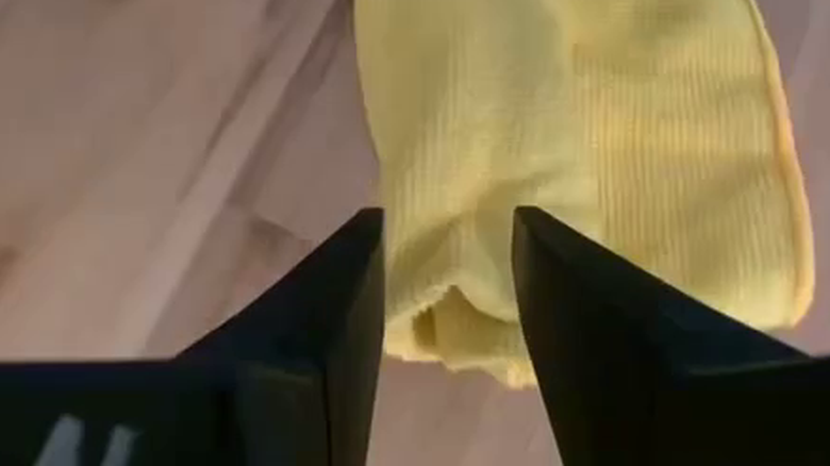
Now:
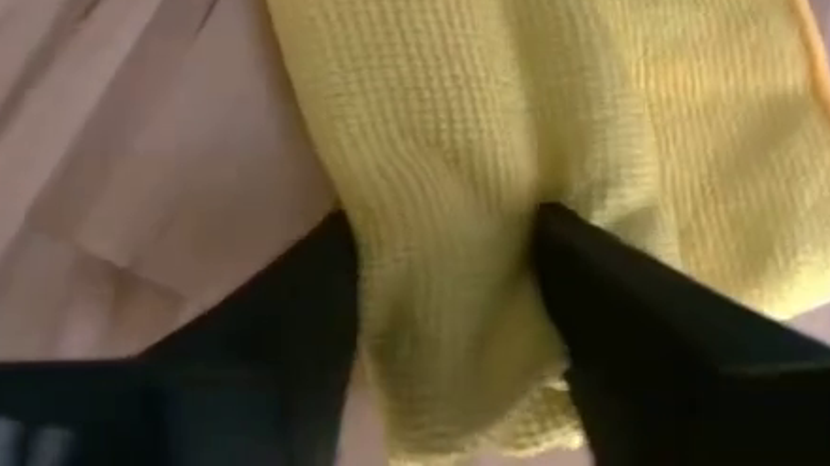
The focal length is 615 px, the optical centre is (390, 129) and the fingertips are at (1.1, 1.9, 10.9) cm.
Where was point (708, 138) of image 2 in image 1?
[680, 181]
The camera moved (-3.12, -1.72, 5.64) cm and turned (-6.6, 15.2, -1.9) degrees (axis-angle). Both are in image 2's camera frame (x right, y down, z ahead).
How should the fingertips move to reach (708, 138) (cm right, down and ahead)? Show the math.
Match in image 1: (680, 181)
Lens distortion: small
Without the rotation = (680, 181) rotated by (6.6, -15.2, 1.9) degrees = (498, 115)
Disparity in x = 498 − 708 = -210 px
Pixels from centre = 498 − 390 = 108 px
Depth = (focal length × move right − pixels from centre × move ahead) / disparity = (615 × (-3.12) − 108 × 5.64) / (-210) = (-1918.8 − 609.12) / (-210) = -2527.92 / (-210) = 12.0 cm
Right of the camera = (x − centre x) × depth / focal length = (708 − 390) × 12.0 / 615 = 6.2 cm
Down from the camera = (y − centre y) × depth / focal length = (138 − 129) × 12.0 / 615 = 0.2 cm
From the fingertips = (right, down, depth) − fingertips = (6.2, 0.2, 12.0) − (1.1, 1.9, 10.9) = (5.1, -1.7, 1.1) cm
Between the fingers? no
